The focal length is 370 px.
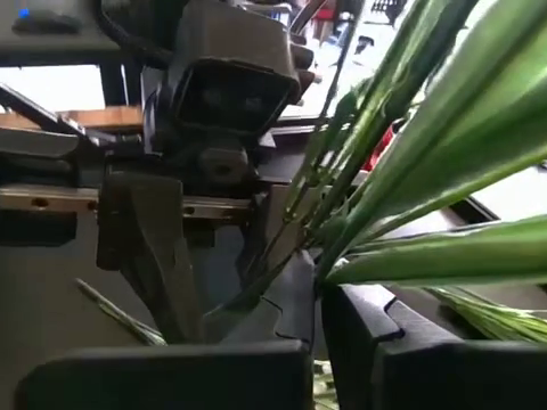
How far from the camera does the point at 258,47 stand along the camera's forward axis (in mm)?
150

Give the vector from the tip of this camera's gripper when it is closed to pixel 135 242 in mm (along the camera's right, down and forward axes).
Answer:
(-70, -4, 40)

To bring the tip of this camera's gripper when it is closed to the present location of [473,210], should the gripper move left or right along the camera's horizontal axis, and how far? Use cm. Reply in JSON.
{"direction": "right", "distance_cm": 27.7}

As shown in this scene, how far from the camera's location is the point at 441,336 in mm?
60

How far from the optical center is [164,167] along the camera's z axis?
0.572 ft

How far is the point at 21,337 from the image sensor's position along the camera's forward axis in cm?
32.1

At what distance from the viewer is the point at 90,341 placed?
324mm

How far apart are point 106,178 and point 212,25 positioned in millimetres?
74

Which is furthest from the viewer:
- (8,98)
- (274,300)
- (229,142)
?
(8,98)

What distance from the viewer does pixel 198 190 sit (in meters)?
0.185

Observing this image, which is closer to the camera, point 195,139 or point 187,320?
point 187,320

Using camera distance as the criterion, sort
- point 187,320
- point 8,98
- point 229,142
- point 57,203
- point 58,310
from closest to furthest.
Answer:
point 187,320
point 57,203
point 229,142
point 58,310
point 8,98

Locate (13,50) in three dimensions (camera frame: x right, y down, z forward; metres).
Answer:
(-0.501, -0.297, 0.728)

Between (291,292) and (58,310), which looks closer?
(291,292)

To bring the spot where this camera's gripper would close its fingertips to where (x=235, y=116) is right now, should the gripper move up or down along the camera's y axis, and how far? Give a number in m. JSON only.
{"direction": "up", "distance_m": 0.059}

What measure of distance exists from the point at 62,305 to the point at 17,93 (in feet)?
0.976

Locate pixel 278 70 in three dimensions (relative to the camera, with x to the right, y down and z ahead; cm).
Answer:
(0.2, -5.5, 15.1)

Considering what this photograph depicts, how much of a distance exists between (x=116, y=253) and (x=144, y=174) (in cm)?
3.5

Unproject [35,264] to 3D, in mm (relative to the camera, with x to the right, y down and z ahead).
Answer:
(-243, 61, 385)

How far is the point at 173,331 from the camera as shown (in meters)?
0.135

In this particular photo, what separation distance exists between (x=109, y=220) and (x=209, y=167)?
0.050 m

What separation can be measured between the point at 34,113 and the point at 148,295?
1.509 ft

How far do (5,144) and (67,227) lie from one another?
0.149ft

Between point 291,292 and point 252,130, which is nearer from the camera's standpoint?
point 291,292

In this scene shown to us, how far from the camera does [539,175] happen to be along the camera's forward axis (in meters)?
2.470

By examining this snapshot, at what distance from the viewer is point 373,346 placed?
0.060 meters

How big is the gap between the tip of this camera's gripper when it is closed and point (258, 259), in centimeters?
6.4
